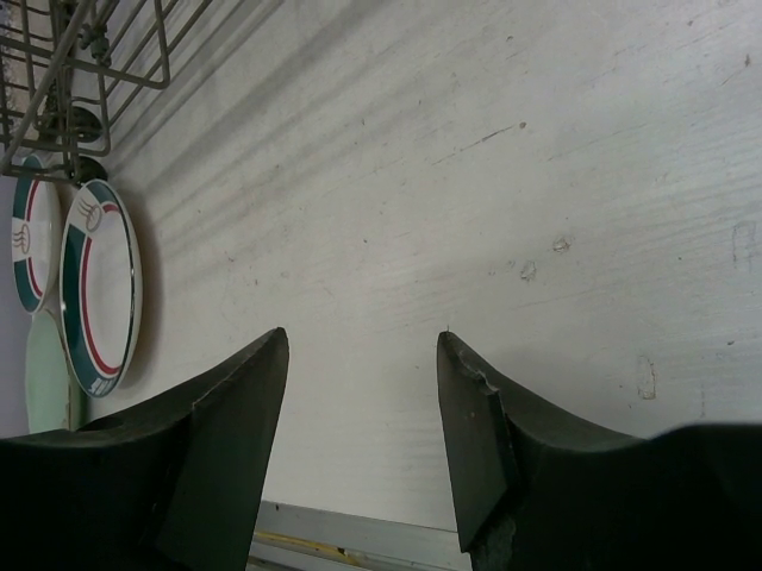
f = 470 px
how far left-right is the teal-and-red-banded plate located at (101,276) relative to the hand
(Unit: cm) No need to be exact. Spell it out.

twenty-seven centimetres left

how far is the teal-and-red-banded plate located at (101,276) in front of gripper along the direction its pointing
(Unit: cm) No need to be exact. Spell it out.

twenty-two centimetres

